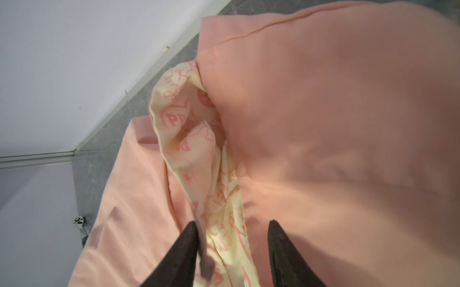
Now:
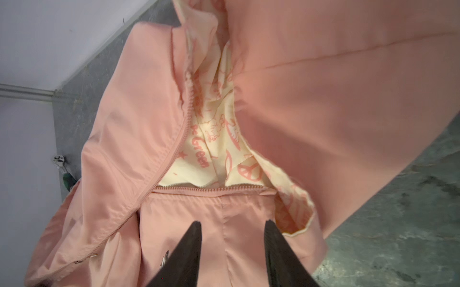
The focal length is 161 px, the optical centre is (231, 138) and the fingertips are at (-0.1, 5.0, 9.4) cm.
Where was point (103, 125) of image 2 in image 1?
[105, 222]
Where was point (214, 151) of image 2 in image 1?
[227, 259]
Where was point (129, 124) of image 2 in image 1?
[130, 233]
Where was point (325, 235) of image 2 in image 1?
out of view
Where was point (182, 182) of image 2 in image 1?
out of view
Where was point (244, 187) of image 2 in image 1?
out of view
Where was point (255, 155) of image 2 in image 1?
out of view
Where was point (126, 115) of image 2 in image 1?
[127, 217]
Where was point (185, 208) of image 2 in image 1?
out of view
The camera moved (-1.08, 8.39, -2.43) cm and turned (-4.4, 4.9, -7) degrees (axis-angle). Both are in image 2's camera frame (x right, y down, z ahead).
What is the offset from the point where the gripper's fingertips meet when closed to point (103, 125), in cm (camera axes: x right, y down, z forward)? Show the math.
In image 1: (105, 222)
Lens distortion: small, but non-square pixels can throw off triangulation
Depth: about 22.5 cm
Right of the camera = (x - centre x) * depth / focal length = (103 - 231) * 22.5 / 161 = -17.9 cm
Down from the camera = (y - centre y) * depth / focal length = (125 - 138) * 22.5 / 161 = -1.8 cm
Offset = (right, down, depth) - fingertips = (-17.9, -1.8, 22.5) - (-0.1, 5.0, 9.4) = (-17.8, -6.8, 13.1) cm
Would closing now pinch that exact spot? no
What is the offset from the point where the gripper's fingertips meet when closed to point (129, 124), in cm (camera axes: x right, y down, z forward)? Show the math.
In image 1: (130, 233)
Lens distortion: small
Without the rotation = (130, 233) rotated by (4.4, -4.9, 7) degrees = (104, 208)
Disparity in y = 208 - 124 = 84 px
Pixels from centre = 208 - 138 = 70 px
Depth = (focal length * move down - pixels from centre * move ahead) / disparity = (161 * 8.39 - 70 * (-2.43)) / 84 = (1350.79 - (-170.1)) / 84 = 1520.89 / 84 = 18.1 cm
Right of the camera = (x - centre x) * depth / focal length = (129 - 231) * 18.1 / 161 = -11.5 cm
Down from the camera = (y - centre y) * depth / focal length = (124 - 138) * 18.1 / 161 = -1.6 cm
Offset = (right, down, depth) - fingertips = (-11.5, -1.6, 18.1) - (-0.1, 5.0, 9.4) = (-11.4, -6.6, 8.7) cm
Would closing now pinch that exact spot? no
